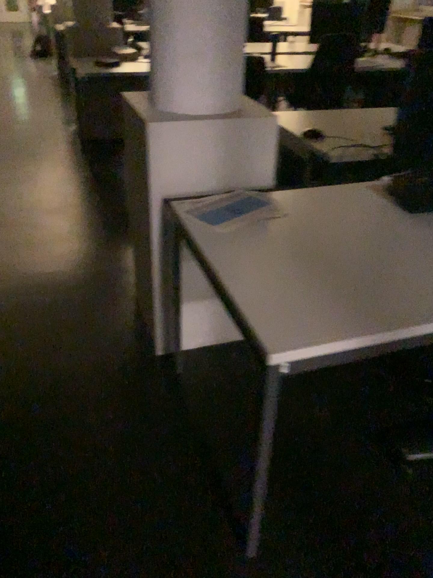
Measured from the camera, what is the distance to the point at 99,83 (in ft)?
12.0

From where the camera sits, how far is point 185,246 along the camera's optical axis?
1.39 meters

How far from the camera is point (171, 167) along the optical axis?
1642 millimetres

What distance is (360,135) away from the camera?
7.59 ft

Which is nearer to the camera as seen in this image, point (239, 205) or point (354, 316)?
point (354, 316)

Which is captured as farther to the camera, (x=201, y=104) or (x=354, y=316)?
(x=201, y=104)

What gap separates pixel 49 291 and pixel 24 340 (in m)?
0.40

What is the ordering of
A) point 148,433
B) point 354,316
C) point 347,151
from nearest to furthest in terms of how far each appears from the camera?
point 354,316 → point 148,433 → point 347,151

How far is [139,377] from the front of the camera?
193 cm

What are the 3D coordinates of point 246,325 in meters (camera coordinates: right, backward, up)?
(0.06, -1.02, -0.09)

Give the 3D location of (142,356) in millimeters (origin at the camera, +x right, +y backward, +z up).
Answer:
(-310, -2033, -311)

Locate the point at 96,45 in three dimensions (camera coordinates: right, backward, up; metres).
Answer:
(-1.02, -4.14, 2.03)

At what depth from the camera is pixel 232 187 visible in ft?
5.75

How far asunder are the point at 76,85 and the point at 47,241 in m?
1.46

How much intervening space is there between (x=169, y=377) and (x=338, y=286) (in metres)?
0.99

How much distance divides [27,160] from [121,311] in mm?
2334

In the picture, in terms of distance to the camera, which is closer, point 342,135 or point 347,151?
point 347,151

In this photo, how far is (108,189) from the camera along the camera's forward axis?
3.53 metres

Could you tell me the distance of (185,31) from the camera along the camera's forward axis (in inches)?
59.4

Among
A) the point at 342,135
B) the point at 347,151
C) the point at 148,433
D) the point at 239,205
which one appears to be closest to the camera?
the point at 239,205

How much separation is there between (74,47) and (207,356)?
135 inches

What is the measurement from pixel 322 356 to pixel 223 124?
0.96m

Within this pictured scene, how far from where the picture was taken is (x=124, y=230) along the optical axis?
9.90 ft
